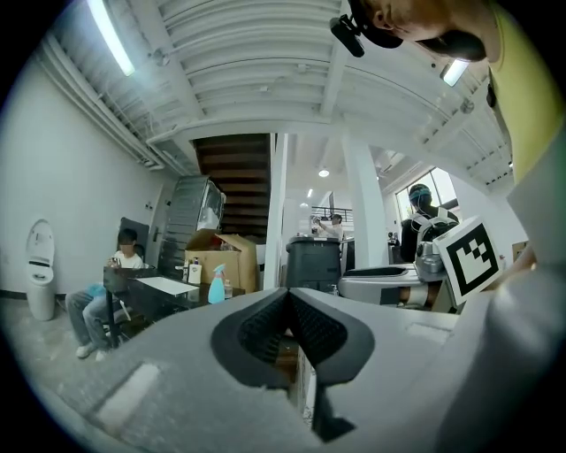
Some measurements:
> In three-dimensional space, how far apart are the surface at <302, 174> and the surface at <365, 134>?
16.2 ft
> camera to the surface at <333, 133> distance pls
4.7 ft
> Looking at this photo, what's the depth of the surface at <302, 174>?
19.9 ft
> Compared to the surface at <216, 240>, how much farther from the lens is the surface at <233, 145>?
1.4 ft
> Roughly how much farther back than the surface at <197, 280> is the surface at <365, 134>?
1.5 ft
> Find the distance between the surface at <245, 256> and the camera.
3.4 ft
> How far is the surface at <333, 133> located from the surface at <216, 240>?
6.3 ft
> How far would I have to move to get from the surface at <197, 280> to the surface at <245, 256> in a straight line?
1.3 ft
